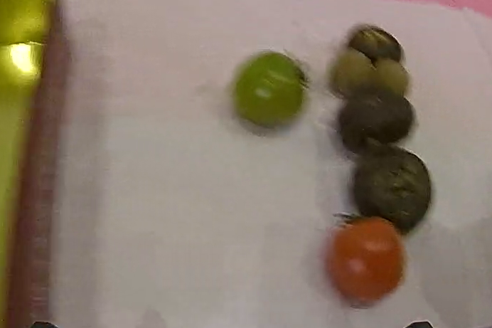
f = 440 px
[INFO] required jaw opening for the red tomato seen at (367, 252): 3.2 cm
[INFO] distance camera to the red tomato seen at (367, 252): 16.5 cm
